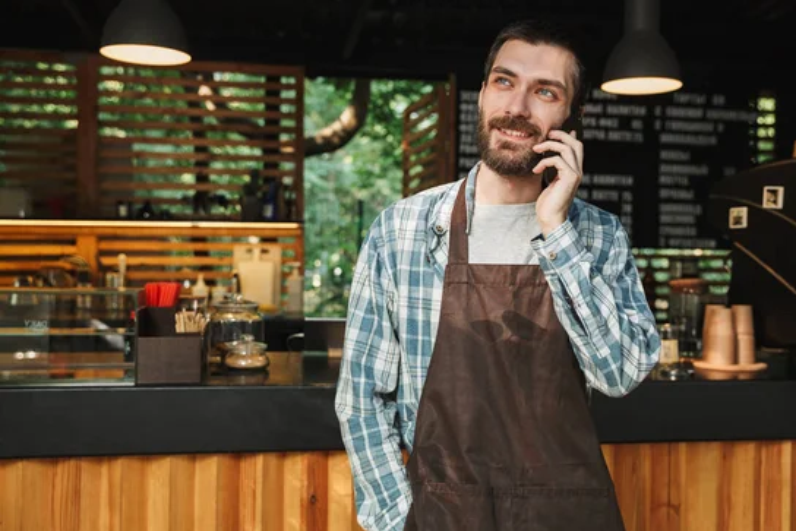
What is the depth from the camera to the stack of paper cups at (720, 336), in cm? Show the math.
Opposite edges: (721, 305), (718, 366)
Actual size across the view: about 20.4 cm
Size in pixels = sqrt((721 - 718)^2 + (366 - 305)^2) = 61 px
Focal length: about 950 px
Depth = focal length * actual size / size in pixels = 950 * 20.4 / 61 = 317.7 cm
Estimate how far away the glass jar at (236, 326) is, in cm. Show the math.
Opposite edges: (235, 293), (235, 369)
Actual size across the view: about 24.7 cm
Size in pixels = 369 - 293 = 76 px
Depth = focal length * actual size / size in pixels = 950 * 24.7 / 76 = 308.8 cm
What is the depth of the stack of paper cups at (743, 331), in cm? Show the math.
Opposite edges: (741, 304), (747, 365)
Actual size across the view: about 20.5 cm
Size in pixels = sqrt((747 - 741)^2 + (365 - 304)^2) = 61 px
Depth = focal length * actual size / size in pixels = 950 * 20.5 / 61 = 319.3 cm
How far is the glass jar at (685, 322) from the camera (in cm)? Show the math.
Opposite edges: (688, 276), (686, 357)
Actual size across the view: about 32.0 cm
Size in pixels = sqrt((688 - 686)^2 + (357 - 276)^2) = 81 px
Depth = focal length * actual size / size in pixels = 950 * 32.0 / 81 = 375.3 cm
